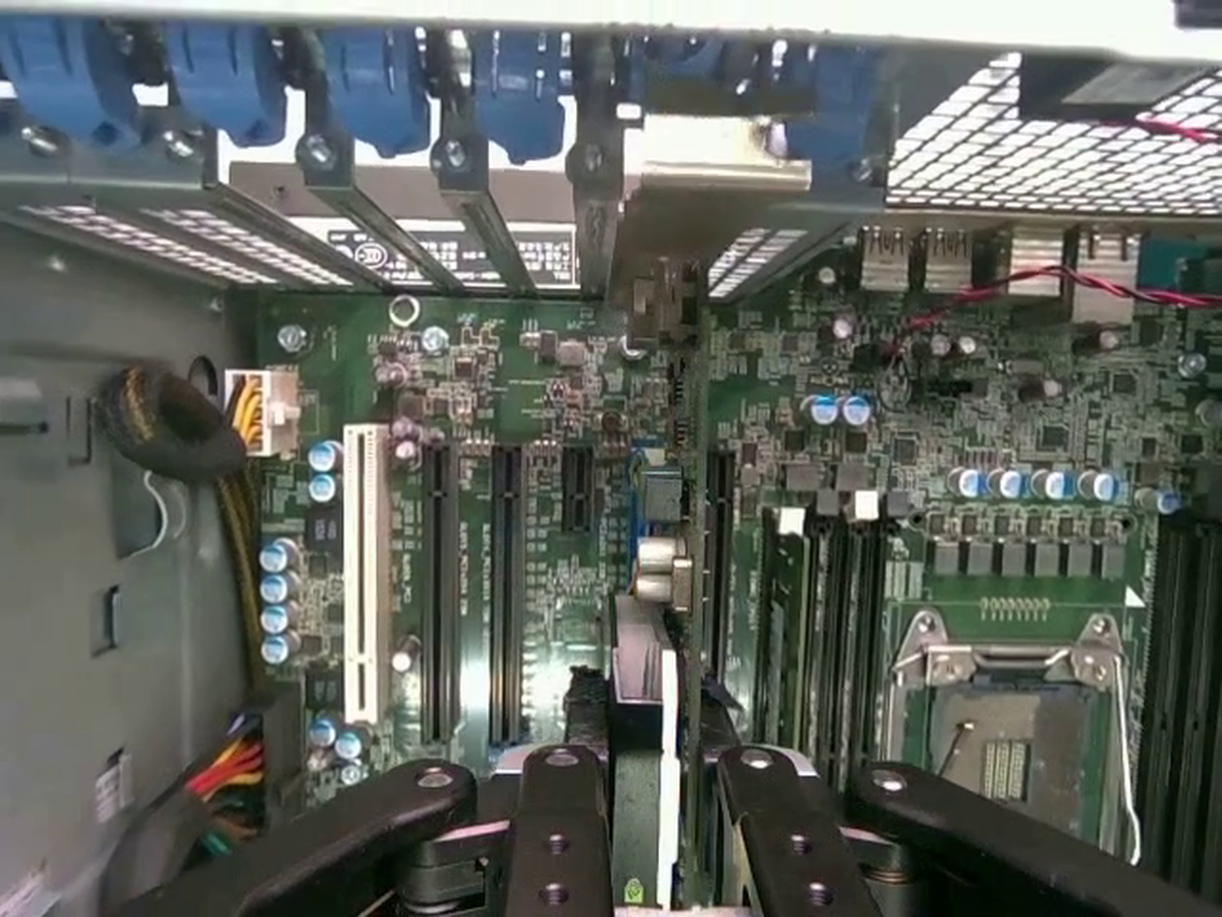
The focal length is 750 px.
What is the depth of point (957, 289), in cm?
20.7
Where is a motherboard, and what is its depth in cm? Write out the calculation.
Location: (927, 482)
Opposite edges: (265, 505), (1155, 561)
Size in the image = √((1155 - 265)² + (561 - 505)²) = 892 px
Physical size ≈ 27.3 cm
Depth = focal length · physical size / size in the image = 750 · 27.3 / 892 = 23.0 cm
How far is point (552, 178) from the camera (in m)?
0.116
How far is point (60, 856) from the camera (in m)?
0.153
